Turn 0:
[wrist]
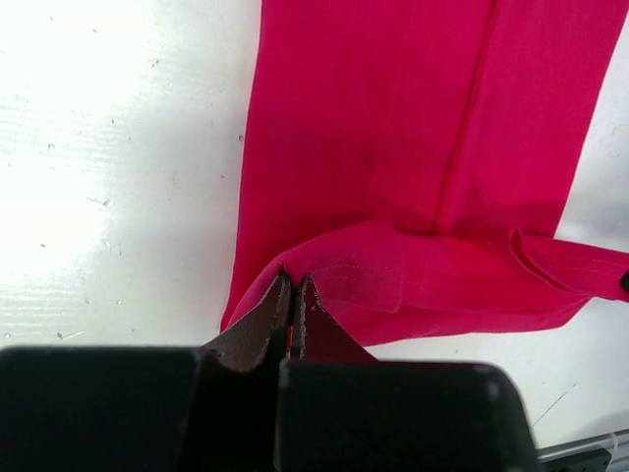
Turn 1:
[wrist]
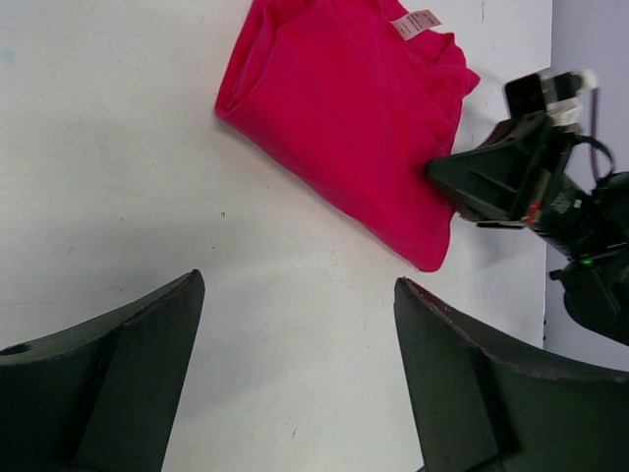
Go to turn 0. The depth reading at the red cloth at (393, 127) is 229 millimetres.
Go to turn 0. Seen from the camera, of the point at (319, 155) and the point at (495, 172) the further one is the point at (495, 172).
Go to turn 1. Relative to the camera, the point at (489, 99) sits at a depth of 491 millimetres.
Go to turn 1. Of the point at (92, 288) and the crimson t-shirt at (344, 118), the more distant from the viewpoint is the crimson t-shirt at (344, 118).
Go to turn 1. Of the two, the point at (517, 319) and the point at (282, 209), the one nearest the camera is the point at (282, 209).
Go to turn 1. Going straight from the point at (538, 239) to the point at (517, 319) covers 141 millimetres.
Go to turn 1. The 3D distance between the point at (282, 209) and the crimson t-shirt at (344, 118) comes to 78 millimetres.
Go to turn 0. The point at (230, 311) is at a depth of 231 millimetres.
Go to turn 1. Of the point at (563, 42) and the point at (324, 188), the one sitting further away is the point at (563, 42).
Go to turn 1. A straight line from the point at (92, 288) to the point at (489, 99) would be 493 millimetres long.
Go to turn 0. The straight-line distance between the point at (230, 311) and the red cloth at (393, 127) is 147 millimetres.
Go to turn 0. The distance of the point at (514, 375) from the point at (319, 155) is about 296 millimetres.
